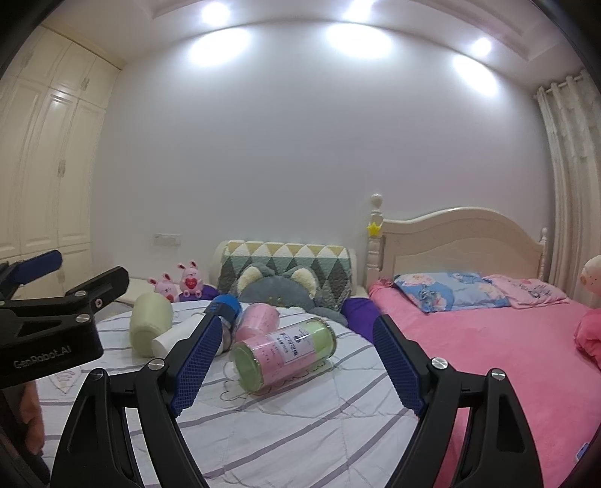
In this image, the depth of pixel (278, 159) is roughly 1224 millimetres.
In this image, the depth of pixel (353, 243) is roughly 1277 millimetres.
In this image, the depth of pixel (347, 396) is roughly 238 millimetres.
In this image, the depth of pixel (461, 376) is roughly 62 millimetres.
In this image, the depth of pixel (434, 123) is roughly 1100 millimetres.
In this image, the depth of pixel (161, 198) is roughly 1323 millimetres.
